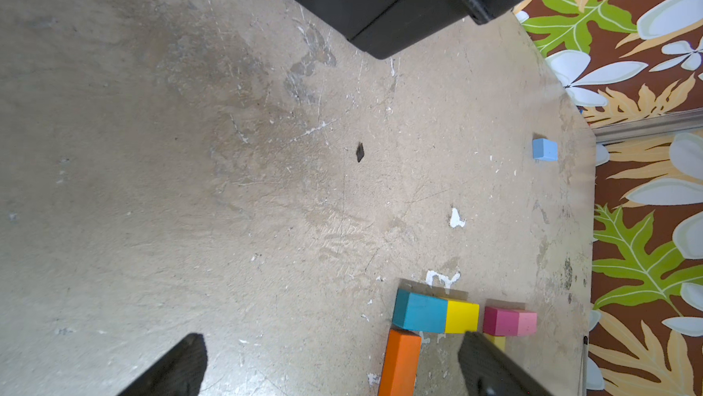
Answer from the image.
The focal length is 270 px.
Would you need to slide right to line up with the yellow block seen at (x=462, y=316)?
Yes.

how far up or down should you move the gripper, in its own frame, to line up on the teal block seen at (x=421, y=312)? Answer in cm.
The up/down offset of the teal block seen at (x=421, y=312) from the tool axis, in the tool frame, is 10.9cm down.

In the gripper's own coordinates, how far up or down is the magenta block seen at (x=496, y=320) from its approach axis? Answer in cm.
Shift 17.9cm down.

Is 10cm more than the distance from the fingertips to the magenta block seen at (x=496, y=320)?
No.

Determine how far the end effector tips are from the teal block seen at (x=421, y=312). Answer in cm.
Roughly 17.4cm.

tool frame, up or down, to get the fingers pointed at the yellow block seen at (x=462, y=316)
Shift down.

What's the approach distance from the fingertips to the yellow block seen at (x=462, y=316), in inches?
About 5.3in.

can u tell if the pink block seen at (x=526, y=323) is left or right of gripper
Right for the pink block seen at (x=526, y=323).

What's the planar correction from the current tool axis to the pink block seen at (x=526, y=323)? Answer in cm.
It's 26.1cm right and 22.1cm down in the gripper's frame.

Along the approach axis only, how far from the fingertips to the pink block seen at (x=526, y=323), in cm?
19.1cm along the approach axis.

